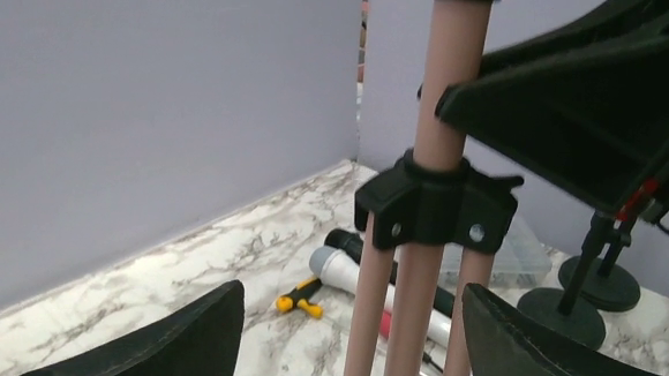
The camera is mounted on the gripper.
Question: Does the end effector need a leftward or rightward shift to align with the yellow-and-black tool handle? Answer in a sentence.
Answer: The yellow-and-black tool handle lies to the gripper's left.

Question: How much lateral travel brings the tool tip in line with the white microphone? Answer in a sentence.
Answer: For the fingers to line up with the white microphone, the hand should shift 4.6cm to the left.

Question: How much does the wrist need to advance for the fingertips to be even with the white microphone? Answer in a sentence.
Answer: Projected onto the approach axis, the distance from the fingertips to the white microphone comes to 26.5cm.

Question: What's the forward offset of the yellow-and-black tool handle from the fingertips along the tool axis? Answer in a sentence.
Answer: The gripper's remaining advance to be level with the yellow-and-black tool handle is 22.4cm.

